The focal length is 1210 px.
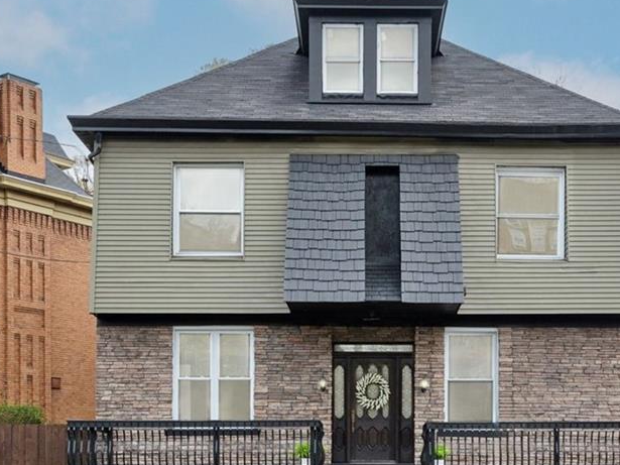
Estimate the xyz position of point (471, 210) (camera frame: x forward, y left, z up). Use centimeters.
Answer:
(2048, -273, 38)

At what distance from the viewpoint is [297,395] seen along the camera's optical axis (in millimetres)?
20317

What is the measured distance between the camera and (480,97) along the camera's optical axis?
2171 cm

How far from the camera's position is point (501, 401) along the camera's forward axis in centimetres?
2020

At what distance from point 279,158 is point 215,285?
7.97 feet

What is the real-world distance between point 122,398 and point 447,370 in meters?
5.46

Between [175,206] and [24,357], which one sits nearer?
[175,206]

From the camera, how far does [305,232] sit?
19772mm

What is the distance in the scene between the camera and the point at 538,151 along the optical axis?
67.7 feet

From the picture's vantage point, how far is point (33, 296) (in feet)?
102

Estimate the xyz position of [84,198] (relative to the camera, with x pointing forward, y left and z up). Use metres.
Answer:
(32.11, 5.89, 0.89)

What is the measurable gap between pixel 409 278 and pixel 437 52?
5829 millimetres

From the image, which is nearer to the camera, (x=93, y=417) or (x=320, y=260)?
(x=320, y=260)

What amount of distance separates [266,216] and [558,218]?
4.95m

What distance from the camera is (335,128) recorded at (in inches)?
806

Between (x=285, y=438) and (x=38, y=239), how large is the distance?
45.4 ft

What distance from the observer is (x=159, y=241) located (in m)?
20.5

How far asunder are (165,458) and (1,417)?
10198mm

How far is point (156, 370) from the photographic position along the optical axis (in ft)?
67.0

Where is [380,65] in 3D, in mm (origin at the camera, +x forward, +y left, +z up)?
(21785, -1265, 2996)

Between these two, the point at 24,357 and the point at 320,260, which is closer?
the point at 320,260
